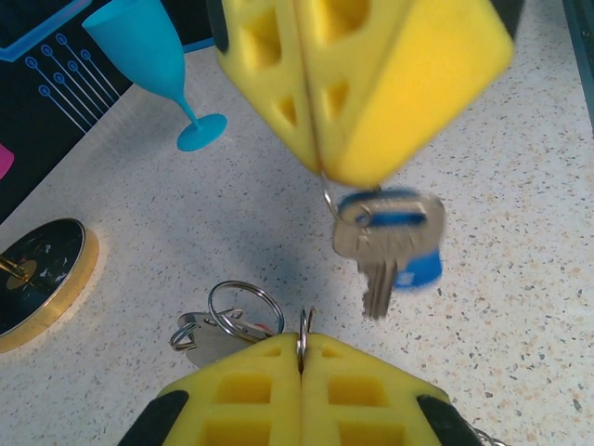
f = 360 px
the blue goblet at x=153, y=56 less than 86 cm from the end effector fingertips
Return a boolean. True
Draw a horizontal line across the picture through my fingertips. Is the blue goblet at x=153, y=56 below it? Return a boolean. False
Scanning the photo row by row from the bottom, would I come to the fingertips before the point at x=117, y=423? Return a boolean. False
